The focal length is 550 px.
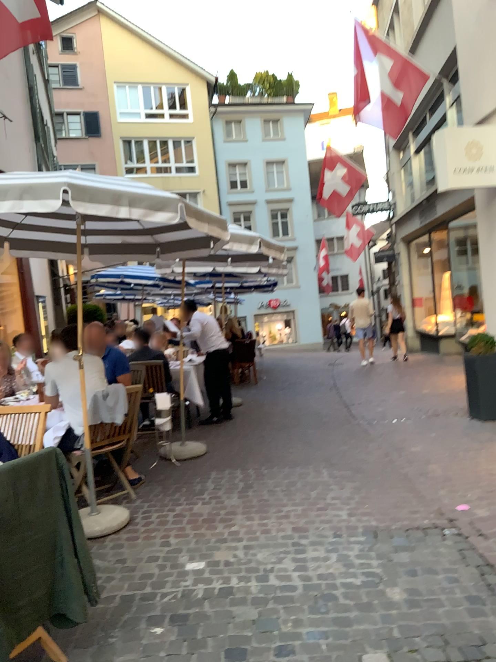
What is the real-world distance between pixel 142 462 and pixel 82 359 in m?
1.34

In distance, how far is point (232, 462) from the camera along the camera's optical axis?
475cm

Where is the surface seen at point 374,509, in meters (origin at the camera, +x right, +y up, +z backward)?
(0.84, -1.22, -3.62)

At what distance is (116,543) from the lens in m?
3.39

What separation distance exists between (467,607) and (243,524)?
1.45 m

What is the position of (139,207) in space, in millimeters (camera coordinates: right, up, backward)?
(-563, 613, -2898)

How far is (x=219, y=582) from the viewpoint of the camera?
2.77 metres

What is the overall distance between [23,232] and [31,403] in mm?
1415

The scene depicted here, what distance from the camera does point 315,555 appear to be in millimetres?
3000

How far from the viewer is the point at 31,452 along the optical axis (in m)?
2.64

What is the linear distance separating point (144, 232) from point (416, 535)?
292cm

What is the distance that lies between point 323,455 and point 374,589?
220 centimetres

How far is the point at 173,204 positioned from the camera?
296cm

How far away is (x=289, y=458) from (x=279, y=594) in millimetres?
2206

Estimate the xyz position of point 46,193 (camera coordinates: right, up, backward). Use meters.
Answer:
(-0.99, 0.64, -2.73)

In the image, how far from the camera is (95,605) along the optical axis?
2.57 m

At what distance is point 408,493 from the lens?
387 centimetres

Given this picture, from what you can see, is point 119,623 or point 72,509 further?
point 119,623

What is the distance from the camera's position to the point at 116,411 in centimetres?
393
